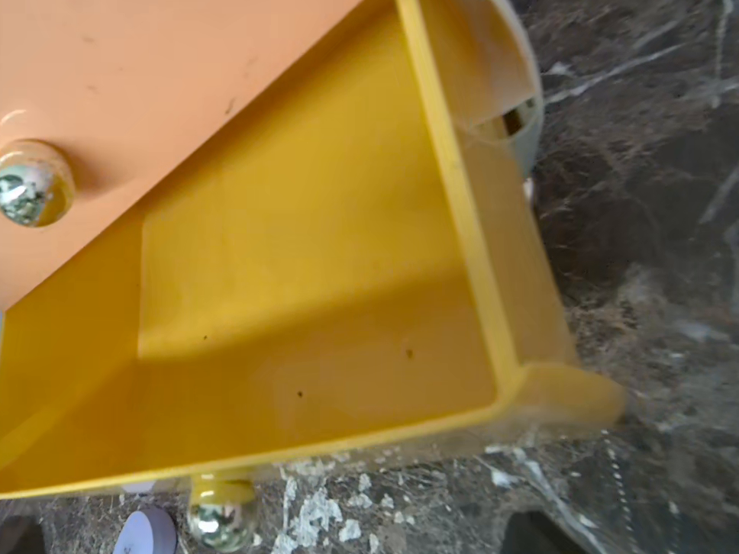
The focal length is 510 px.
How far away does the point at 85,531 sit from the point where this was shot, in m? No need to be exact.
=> 0.43m
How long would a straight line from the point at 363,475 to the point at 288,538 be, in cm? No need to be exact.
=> 7cm
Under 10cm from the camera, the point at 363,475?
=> No
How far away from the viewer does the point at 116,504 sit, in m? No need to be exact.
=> 0.41m
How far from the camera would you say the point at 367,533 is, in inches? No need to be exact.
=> 11in
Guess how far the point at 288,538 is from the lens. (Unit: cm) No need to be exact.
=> 32cm
